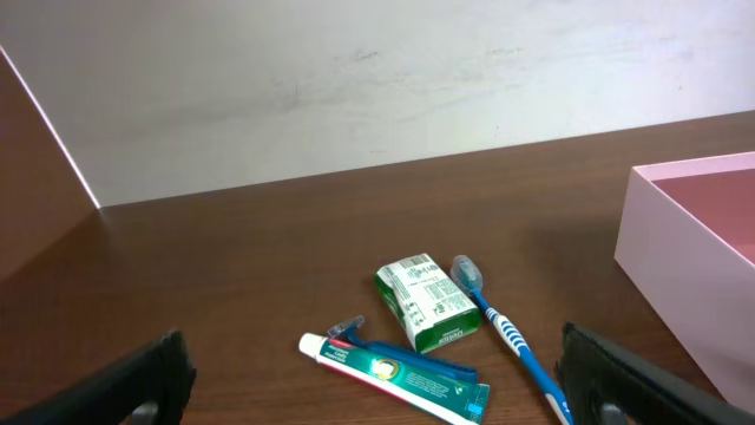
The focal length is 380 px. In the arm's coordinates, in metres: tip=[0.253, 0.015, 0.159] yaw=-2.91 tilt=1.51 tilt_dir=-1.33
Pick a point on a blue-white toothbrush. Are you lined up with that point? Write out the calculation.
Blue-white toothbrush: at (465, 273)
Going straight down, the gripper lands: below the picture
Error right in the picture ≈ 0.054 m
Error up in the picture ≈ 0.205 m
Picture right, in the arm's axes = (cos(yaw), sin(yaw)) = (cos(-2.91), sin(-2.91)) = (-0.973, -0.230)
Picture up, in the arm's axes = (-sin(yaw), cos(yaw)) = (0.230, -0.973)
Move = error right × picture right + error up × picture up = 0.054 × (-0.973, -0.230) + 0.205 × (0.230, -0.973) = (-0.005, -0.212) m
New position = tip + move = (0.253, 0.015) + (-0.005, -0.212) = (0.248, -0.197) m
Distance to move = √((-0.005)² + (-0.212)²) = 0.212 m
Lined up (within 0.02 m)? 0.212 ≥ 0.02, so no
